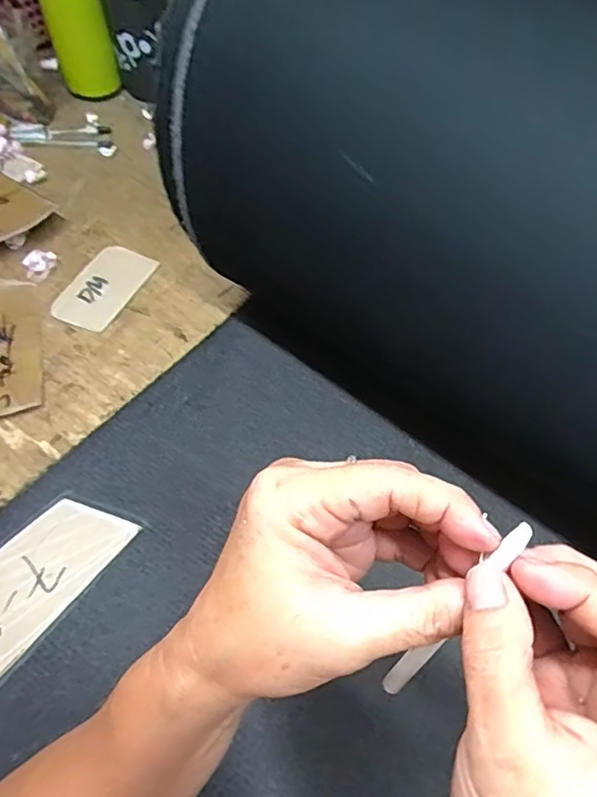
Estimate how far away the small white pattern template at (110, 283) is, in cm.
53.8
